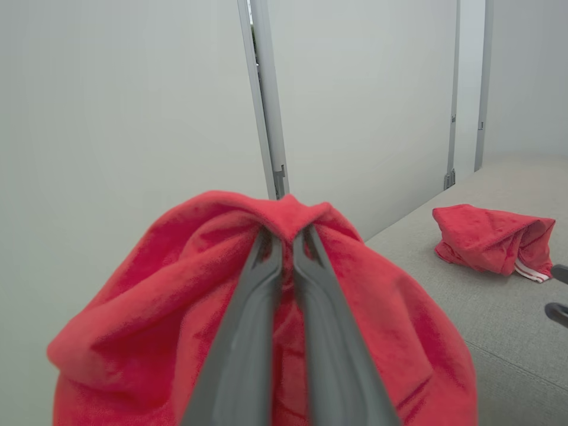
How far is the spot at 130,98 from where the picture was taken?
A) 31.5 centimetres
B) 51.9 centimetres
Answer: B
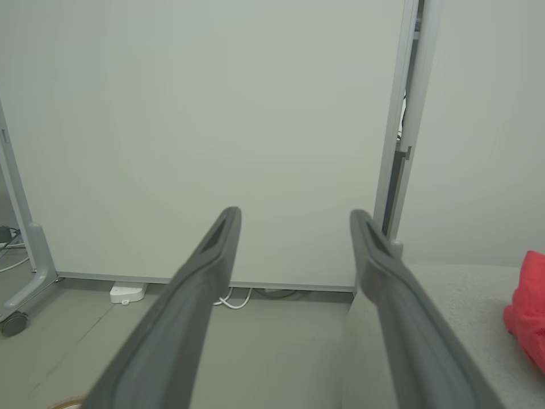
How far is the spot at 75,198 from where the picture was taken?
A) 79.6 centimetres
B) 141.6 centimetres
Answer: A
